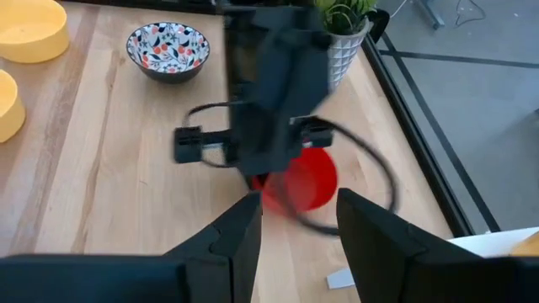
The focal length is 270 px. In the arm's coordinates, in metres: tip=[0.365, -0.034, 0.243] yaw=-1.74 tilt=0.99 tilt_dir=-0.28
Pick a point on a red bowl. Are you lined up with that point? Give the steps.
Red bowl: at (305, 178)
Spot straight below the gripper: (244, 294)
Offset right in the image: about 0.070 m
Offset up in the image: about 0.138 m
Image right, in the arm's axes = (cos(yaw), sin(yaw)) = (cos(-1.74), sin(-1.74)) = (-0.168, -0.986)
Image up, in the arm's axes = (-sin(yaw), cos(yaw)) = (0.986, -0.168)
Move = offset right * image right + offset up * image up = 0.070 * (-0.168, -0.986) + 0.138 * (0.986, -0.168) = (0.124, -0.092) m
Target = tip + move = (0.365, -0.034) + (0.124, -0.092) = (0.489, -0.126) m
Length of the move = sqrt(0.124^2 + (-0.092)^2) = 0.154 m
Lined up (within 0.02 m)? 0.154 >= 0.02, so no
